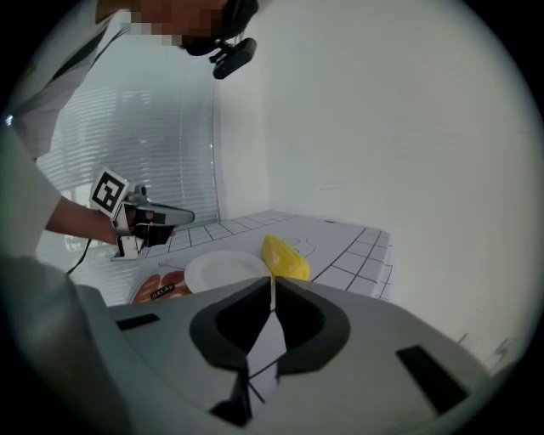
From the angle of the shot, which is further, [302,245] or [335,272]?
[302,245]

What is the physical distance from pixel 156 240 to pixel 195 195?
0.375m

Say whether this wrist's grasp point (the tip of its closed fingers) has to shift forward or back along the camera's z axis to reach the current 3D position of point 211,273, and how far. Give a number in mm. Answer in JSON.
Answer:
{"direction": "forward", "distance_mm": 97}

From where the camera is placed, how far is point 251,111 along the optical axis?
609mm

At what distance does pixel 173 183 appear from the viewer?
1.545 ft

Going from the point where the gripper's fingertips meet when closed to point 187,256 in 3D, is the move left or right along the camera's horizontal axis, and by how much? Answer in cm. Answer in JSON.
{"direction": "left", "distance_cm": 20.2}

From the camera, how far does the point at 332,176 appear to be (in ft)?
1.437

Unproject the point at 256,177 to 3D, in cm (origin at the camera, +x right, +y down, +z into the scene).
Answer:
(-9.0, -21.3, 68.7)

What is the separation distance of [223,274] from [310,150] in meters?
0.524

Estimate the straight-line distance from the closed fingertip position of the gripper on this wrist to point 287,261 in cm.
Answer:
7.7

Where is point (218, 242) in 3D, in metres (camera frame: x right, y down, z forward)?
(-0.157, 0.079, 0.356)

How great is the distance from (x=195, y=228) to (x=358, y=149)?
687 millimetres

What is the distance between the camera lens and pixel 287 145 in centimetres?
57.0

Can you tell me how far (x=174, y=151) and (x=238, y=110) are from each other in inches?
15.42

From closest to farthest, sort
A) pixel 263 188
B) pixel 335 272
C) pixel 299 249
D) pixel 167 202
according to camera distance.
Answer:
pixel 335 272 → pixel 299 249 → pixel 167 202 → pixel 263 188

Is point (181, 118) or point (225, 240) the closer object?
point (225, 240)

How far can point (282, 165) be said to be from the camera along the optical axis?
24.39 inches

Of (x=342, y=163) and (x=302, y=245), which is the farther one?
(x=342, y=163)

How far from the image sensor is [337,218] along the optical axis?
455 mm

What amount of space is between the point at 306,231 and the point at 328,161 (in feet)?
0.898

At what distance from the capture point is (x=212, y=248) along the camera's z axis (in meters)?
0.318

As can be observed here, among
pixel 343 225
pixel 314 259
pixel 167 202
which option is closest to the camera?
pixel 314 259

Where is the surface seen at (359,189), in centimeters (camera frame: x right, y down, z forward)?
(28.4, -8.8, 37.2)

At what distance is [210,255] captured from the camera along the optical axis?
249 millimetres

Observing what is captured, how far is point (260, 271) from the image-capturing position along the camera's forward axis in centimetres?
20.8

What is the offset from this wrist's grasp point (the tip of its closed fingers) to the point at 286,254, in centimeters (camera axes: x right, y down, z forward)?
(2.9, 0.7, 8.7)

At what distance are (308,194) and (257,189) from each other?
29.0 centimetres
